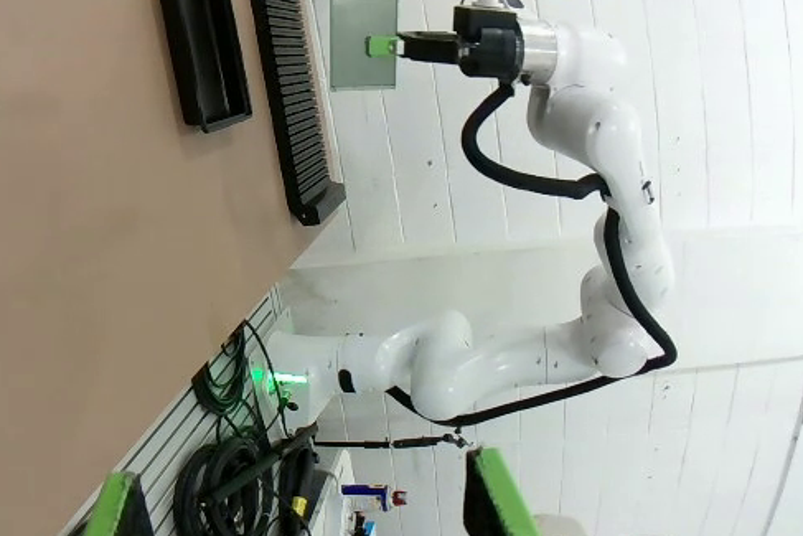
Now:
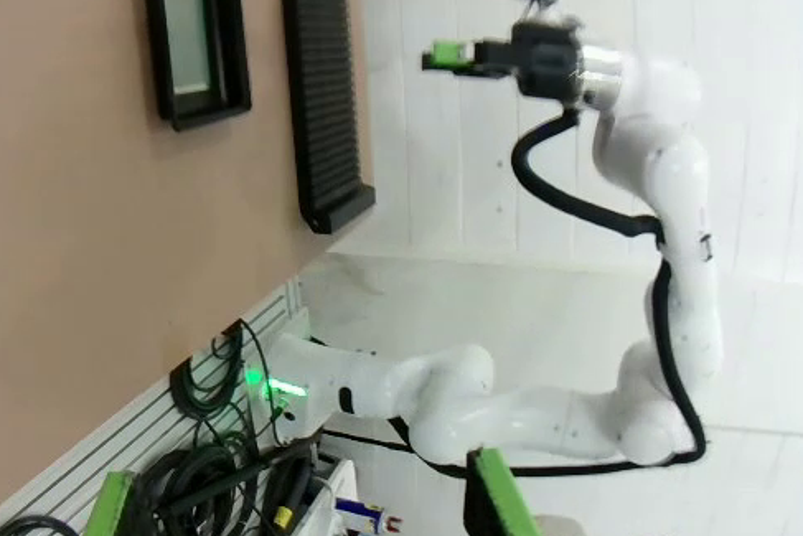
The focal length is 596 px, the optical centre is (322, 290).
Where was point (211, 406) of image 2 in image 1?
[228, 401]
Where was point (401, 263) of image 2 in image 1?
[350, 268]
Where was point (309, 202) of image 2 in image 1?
[297, 198]
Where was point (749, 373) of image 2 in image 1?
[692, 316]
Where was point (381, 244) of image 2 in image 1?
[328, 255]
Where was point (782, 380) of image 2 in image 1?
[724, 317]
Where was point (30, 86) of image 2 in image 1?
[96, 92]
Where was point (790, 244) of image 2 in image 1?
[710, 193]
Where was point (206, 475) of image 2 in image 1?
[234, 467]
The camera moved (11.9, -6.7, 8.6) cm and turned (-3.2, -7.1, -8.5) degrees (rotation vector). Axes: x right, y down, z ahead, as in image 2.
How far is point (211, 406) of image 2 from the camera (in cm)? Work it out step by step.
Same point in image 1: (228, 401)
Lens distortion: small
Without the rotation = (228, 401) rotated by (3.2, 7.1, 8.5) degrees = (290, 356)
Disparity in x = 290 - 211 = 79 px
Pixels from centre = 290 - 322 = -32 px
Depth = (focal length * move right - pixels from centre * move ahead) / disparity = (596 * 11.9 - (-32) * 8.6) / 79 = (7092.4 - (-275.2)) / 79 = 7367.6 / 79 = 93.3 cm
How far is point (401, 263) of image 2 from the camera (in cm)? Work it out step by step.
Same point in image 1: (350, 268)
Lens distortion: small
Without the rotation = (350, 268) rotated by (3.2, 7.1, 8.5) degrees = (430, 244)
Disparity in x = 430 - 401 = 29 px
Pixels from centre = 430 - 322 = 108 px
Depth = (focal length * move right - pixels from centre * move ahead) / disparity = (596 * 11.9 - 108 * 8.6) / 29 = (7092.4 - 928.8) / 29 = 6163.6 / 29 = 212.5 cm
